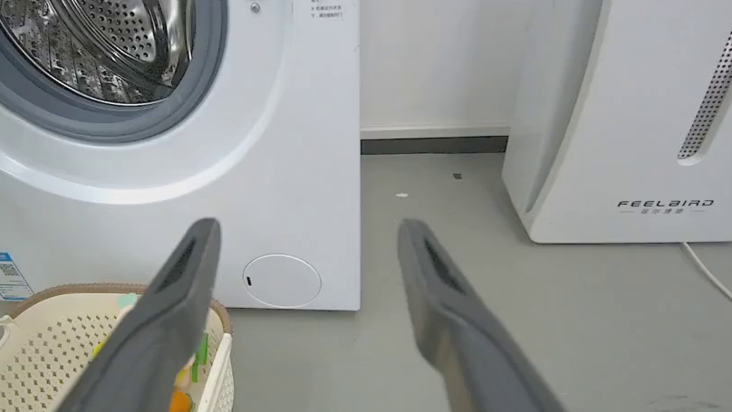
How far off is the cream laundry basket located at (14, 364) from whoever took this picture, in inches?
19.1 inches
Distance of the spot at pixel (635, 390) from the lens, in inches?
24.0 inches
the depth at the white washing machine located at (158, 211), in inches?
21.6 inches
What is the depth value of the spot at pixel (522, 147), in inches?
33.2 inches
How far is it from the white FEELBIRD appliance located at (657, 66) over to the white washing machine located at (158, 211), in inches?
26.2 inches
depth of the white FEELBIRD appliance located at (657, 66)
I need it in inches.
24.3 inches
Depth reading at the spot at pixel (468, 161), in inches?
42.0 inches
